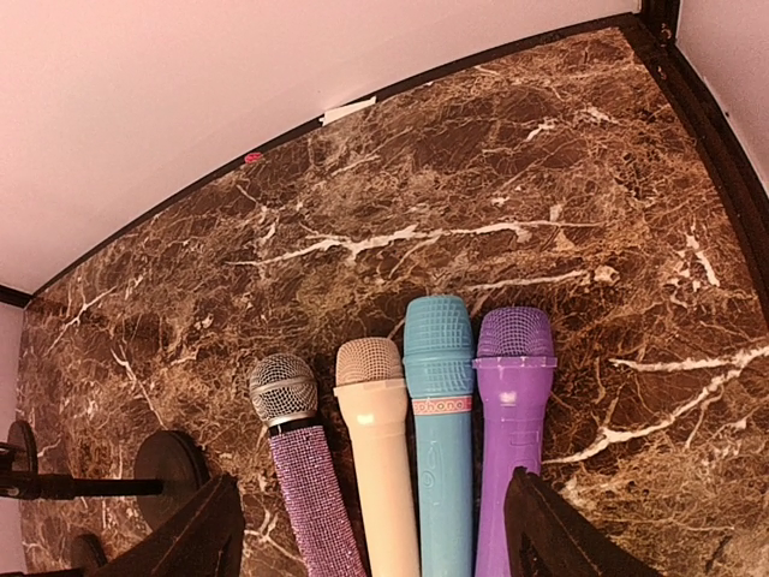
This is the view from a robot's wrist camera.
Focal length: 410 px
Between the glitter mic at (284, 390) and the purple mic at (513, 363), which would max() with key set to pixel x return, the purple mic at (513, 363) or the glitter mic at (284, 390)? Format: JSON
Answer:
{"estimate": "the purple mic"}
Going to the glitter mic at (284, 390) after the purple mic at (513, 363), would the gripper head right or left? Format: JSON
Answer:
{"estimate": "left"}
